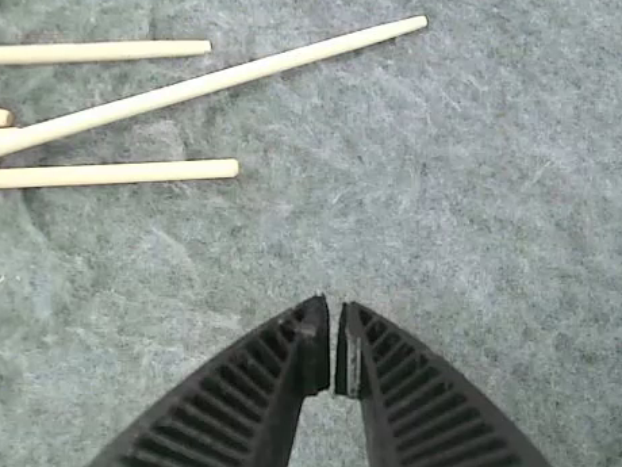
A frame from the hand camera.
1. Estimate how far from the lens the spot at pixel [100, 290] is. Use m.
approx. 0.183 m
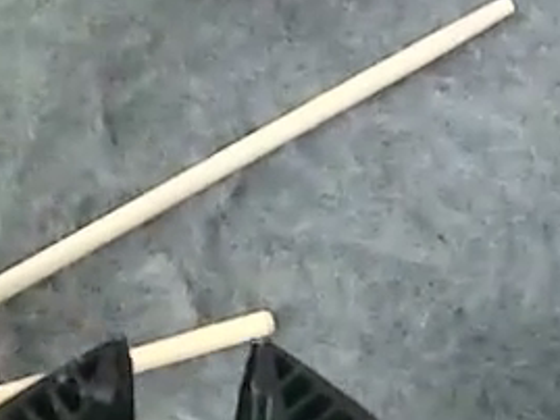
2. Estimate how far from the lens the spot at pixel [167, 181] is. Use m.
approx. 0.219 m
